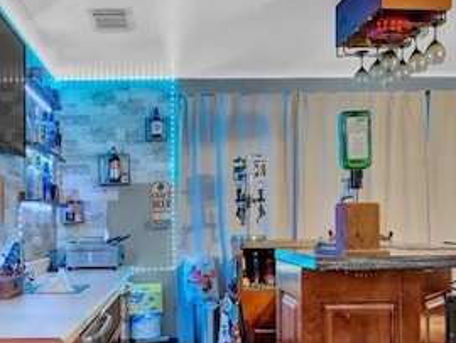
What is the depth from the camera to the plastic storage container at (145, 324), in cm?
483.2
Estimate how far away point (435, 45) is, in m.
3.04
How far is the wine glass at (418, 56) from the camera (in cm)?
315.1
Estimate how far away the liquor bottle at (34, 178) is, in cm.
418.6
